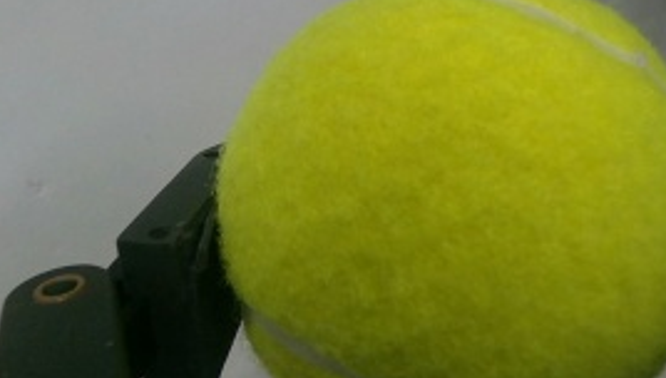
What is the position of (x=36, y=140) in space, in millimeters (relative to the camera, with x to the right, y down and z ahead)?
(-92, -15, 175)

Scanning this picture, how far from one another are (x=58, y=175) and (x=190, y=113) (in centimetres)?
4.4

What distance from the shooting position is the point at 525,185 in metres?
0.05

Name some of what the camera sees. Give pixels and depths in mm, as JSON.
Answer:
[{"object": "ball", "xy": [468, 215], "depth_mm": 54}]

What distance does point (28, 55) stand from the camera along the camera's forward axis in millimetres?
184

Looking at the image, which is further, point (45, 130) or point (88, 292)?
point (45, 130)

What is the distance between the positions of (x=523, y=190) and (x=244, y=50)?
15.9 cm

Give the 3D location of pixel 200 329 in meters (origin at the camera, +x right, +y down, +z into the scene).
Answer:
(-0.018, 0.019, 0.077)

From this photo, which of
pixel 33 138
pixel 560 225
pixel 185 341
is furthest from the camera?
pixel 33 138

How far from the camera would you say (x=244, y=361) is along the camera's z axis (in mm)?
161

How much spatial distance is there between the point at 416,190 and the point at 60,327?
1.72 inches

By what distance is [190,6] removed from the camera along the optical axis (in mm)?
198

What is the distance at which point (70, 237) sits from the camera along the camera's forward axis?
0.548 ft

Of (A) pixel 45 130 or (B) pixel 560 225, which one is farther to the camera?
(A) pixel 45 130

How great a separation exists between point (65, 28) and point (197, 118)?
0.180 feet

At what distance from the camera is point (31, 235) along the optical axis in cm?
16.6

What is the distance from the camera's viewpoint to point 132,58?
0.617 feet

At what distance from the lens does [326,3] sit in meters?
0.21
